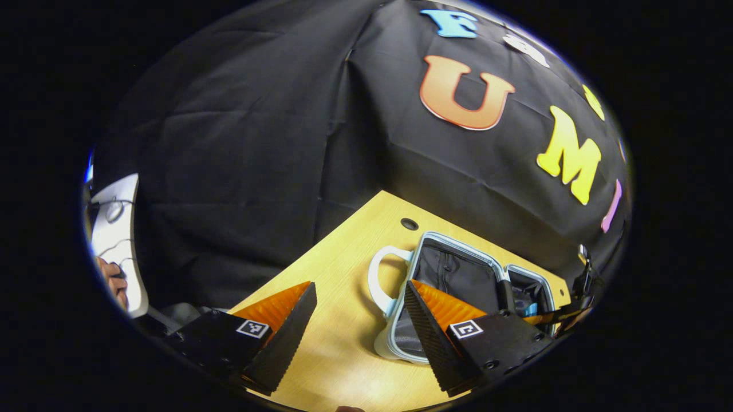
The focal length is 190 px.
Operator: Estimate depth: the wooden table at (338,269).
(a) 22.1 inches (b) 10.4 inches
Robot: b
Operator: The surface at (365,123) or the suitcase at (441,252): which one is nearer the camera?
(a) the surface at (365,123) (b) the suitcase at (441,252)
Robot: b
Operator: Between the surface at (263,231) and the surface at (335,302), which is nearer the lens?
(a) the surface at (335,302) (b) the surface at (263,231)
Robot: a
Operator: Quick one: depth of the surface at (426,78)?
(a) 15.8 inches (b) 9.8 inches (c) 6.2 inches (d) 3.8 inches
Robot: a
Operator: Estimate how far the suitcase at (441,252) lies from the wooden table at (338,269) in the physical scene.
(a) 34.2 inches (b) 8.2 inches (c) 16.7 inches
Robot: b
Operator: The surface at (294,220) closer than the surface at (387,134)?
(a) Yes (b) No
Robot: b
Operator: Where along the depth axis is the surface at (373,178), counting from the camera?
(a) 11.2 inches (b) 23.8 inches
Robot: b
